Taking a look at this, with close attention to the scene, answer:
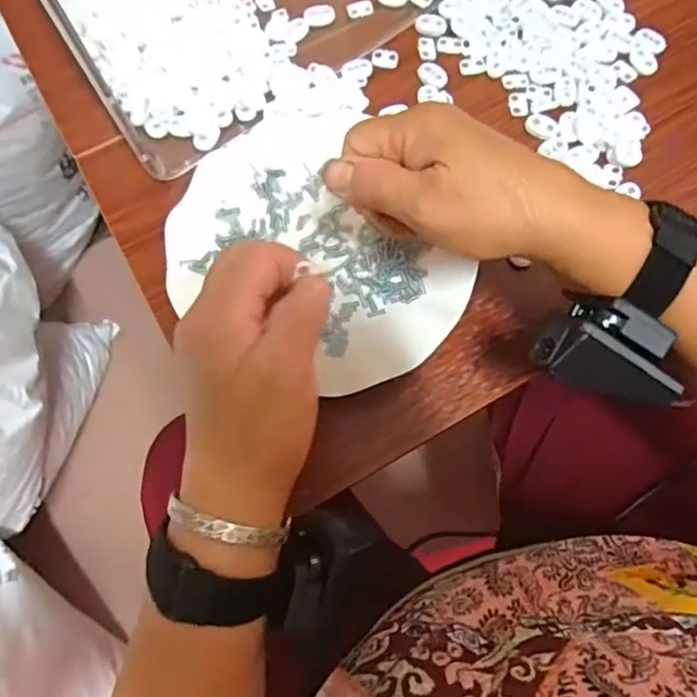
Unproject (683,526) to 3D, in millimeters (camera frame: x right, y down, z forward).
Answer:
(233, 124, 415)

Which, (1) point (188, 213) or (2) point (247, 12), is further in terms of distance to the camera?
(2) point (247, 12)

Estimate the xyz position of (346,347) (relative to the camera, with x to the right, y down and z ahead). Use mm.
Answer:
(-1, -1, 353)

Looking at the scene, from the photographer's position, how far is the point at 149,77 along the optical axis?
404 millimetres

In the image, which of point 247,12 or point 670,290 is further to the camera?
point 247,12

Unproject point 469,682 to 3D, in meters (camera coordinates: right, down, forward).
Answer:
(0.047, 0.130, 0.232)

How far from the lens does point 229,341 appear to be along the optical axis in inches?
9.47

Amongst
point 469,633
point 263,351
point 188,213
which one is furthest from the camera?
point 188,213

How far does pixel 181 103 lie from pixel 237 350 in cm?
24.0

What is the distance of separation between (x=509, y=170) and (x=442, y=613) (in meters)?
0.22

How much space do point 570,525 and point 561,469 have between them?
43 mm

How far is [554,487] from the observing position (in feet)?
1.52

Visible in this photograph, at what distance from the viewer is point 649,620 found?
0.22 m

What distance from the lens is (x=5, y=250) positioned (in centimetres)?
64.4

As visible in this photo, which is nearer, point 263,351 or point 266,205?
point 263,351

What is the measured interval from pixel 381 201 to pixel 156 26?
10.01 inches

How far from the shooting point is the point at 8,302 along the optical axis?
0.64 meters

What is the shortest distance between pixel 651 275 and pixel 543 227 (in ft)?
0.17

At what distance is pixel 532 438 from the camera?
1.543ft

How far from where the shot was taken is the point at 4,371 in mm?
632

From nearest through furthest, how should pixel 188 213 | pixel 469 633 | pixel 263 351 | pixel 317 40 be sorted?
pixel 263 351, pixel 469 633, pixel 188 213, pixel 317 40

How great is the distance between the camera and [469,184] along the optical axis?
0.26m

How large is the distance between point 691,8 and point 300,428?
0.43 metres
